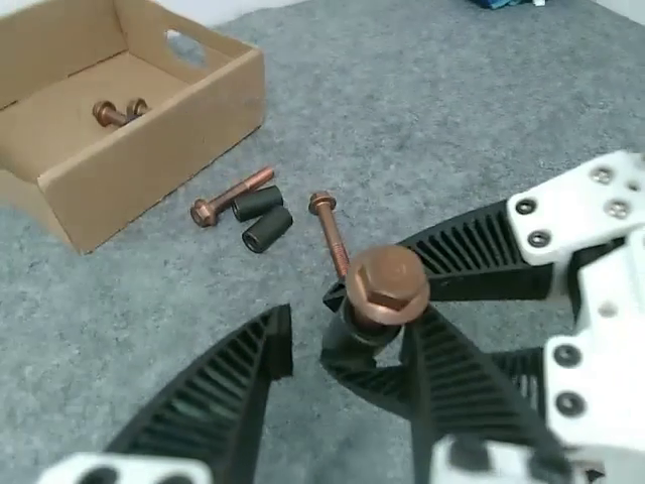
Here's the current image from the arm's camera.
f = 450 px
The camera's distance to the surface at (537, 195) comes out to 13 centimetres.
The surface at (137, 43) appears at a camera distance of 43 centimetres.
The range from the camera to the surface at (94, 263) is 30 centimetres.
The estimated depth of the surface at (44, 136) from the camera is 37 centimetres.
When the surface at (195, 240) and the surface at (549, 36) are compared by distance to the camera, the closer is the surface at (195, 240).
Relative to the camera, the surface at (589, 292) sits at a depth of 10 centimetres.
